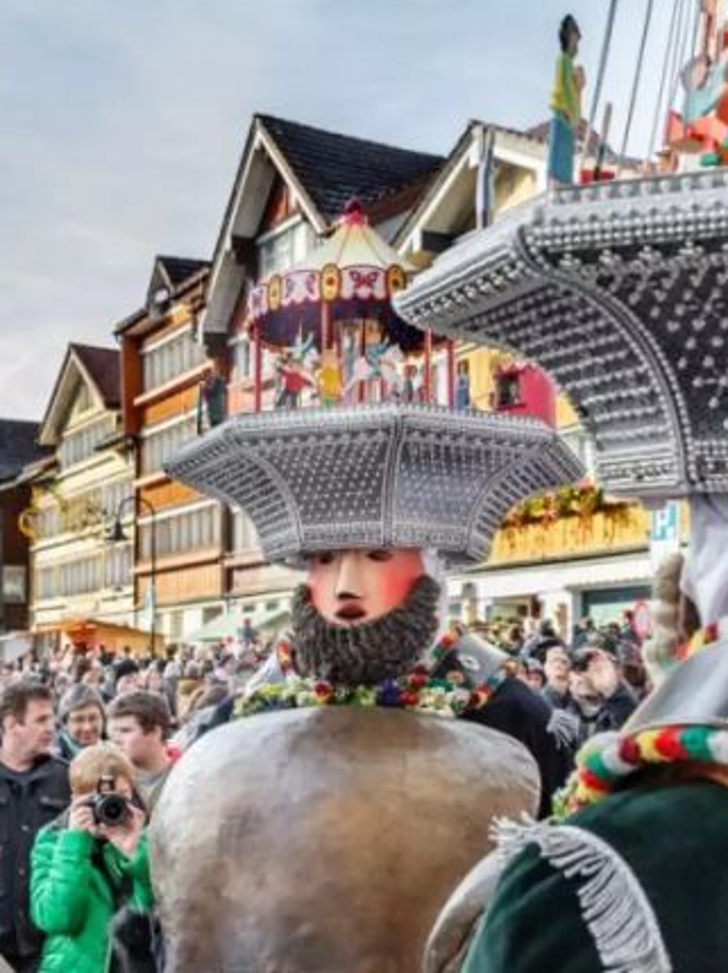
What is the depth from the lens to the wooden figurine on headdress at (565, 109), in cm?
266.4
